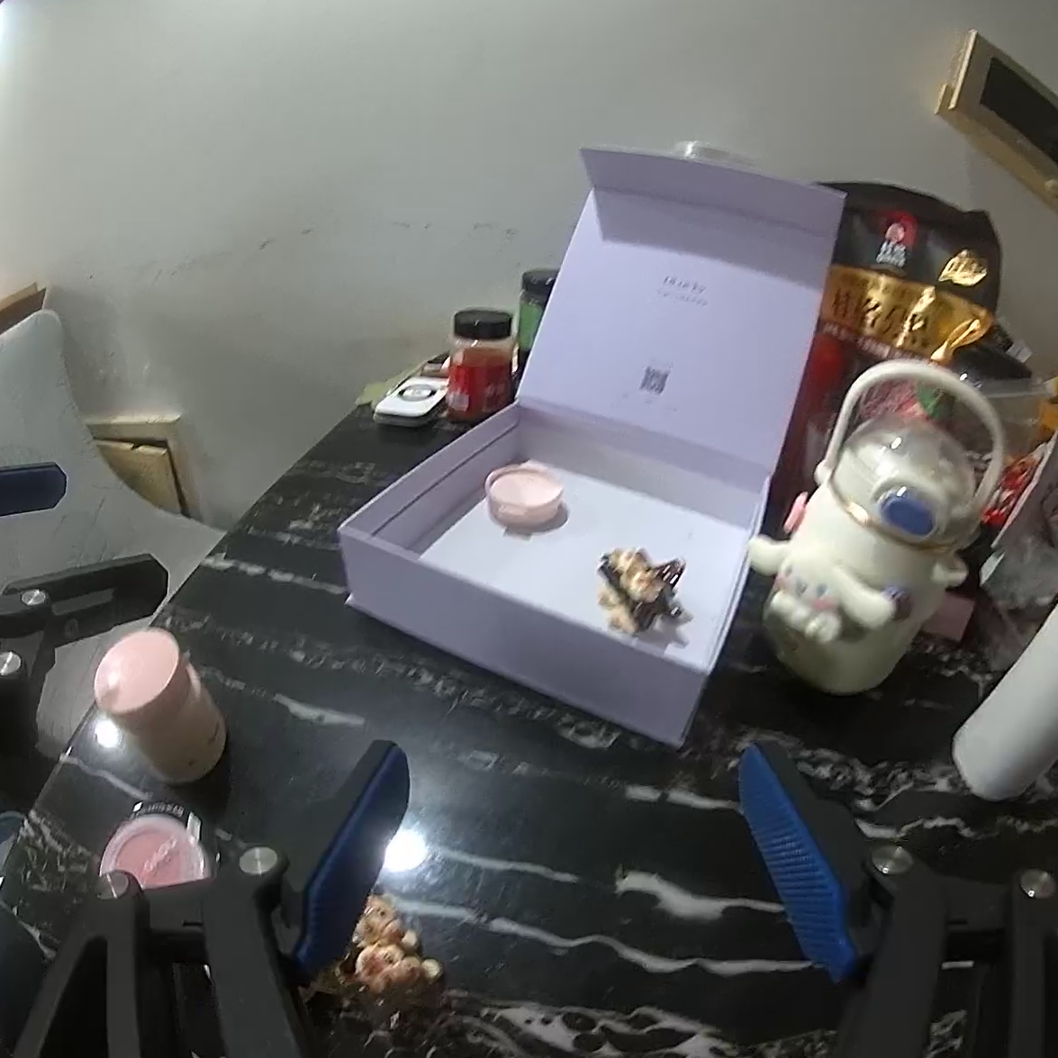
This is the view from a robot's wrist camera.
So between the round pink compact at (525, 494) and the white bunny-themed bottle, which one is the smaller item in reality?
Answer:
round pink compact
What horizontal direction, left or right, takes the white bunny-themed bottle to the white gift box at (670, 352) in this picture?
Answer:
left
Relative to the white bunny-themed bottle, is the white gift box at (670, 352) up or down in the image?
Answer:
up
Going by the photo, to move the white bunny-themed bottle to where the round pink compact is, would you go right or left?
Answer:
left
